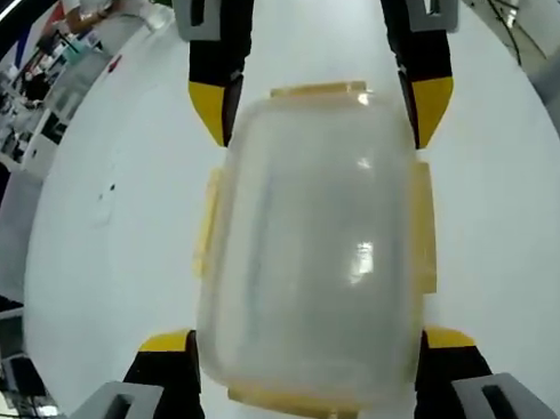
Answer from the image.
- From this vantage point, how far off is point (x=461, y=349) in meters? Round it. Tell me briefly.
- 0.06 meters.
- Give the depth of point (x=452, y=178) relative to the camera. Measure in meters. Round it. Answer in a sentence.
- It's 0.16 meters away.
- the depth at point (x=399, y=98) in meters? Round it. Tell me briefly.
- Roughly 0.20 meters.
